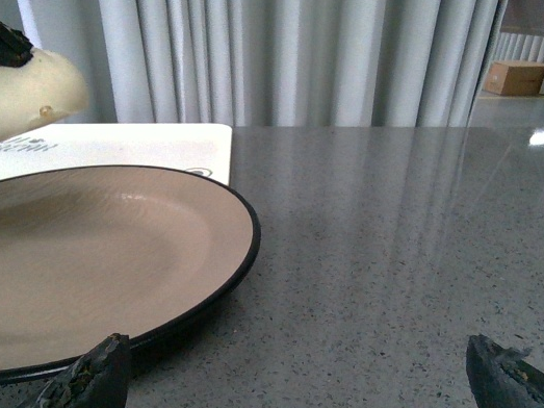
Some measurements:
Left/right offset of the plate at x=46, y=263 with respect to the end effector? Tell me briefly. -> Around 14.9 centimetres to the left.
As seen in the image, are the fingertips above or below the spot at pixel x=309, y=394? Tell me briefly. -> The fingertips appear above the spot at pixel x=309, y=394 in the image.
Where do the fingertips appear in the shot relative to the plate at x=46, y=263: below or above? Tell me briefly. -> The fingertips appear below the plate at x=46, y=263 in the shot.
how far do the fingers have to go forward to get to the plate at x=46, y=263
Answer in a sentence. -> I'd say 16.0 centimetres.
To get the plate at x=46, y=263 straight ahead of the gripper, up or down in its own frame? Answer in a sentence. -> It's down in the gripper's frame.
